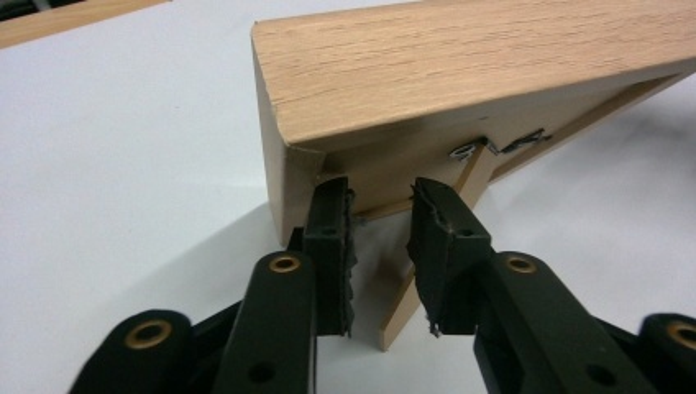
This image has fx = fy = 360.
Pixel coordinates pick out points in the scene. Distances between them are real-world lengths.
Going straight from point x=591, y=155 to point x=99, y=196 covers 29 centimeters.
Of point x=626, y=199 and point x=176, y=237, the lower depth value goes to point x=176, y=237.
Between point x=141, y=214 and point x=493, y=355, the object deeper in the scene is point x=141, y=214.
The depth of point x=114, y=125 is 22 centimeters.
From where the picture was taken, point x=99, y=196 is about 19 centimeters away.
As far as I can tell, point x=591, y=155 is 23 centimeters from the camera.
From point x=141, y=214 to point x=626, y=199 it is 27 centimeters.
